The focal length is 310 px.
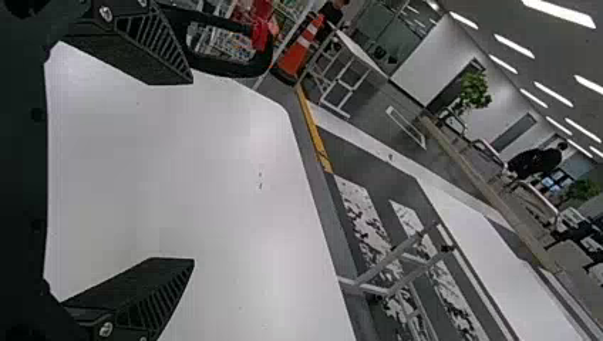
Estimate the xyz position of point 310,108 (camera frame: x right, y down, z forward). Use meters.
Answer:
(0.050, -0.686, 3.507)

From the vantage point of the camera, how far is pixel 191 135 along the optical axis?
598 millimetres

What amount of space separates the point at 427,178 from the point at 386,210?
196.8 centimetres

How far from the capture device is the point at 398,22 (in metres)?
6.573

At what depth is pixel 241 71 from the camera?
34.1 centimetres

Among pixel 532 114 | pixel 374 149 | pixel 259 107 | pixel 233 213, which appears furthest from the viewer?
pixel 532 114

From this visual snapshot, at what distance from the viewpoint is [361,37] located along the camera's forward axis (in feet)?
22.115

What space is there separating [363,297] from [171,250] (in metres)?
1.579

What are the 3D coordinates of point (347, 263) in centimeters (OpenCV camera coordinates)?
(25.2, 57.6, 188.1)

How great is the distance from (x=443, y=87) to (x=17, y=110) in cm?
797.1

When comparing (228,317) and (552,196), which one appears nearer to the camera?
(228,317)

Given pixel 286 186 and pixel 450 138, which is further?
pixel 450 138

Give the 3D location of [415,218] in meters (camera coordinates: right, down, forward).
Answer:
(1.090, 0.488, 3.067)

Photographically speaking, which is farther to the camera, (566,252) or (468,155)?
(468,155)

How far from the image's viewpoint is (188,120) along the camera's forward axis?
2.058 ft

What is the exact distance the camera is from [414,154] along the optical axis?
497.8 centimetres

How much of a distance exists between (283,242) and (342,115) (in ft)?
11.818

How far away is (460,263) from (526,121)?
5531 millimetres

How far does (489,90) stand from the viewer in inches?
267.85

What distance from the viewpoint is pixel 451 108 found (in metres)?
7.135

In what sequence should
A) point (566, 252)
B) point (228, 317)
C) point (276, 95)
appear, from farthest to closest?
point (566, 252), point (276, 95), point (228, 317)

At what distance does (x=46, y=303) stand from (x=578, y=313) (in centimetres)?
597.2

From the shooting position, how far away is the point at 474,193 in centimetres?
565.5
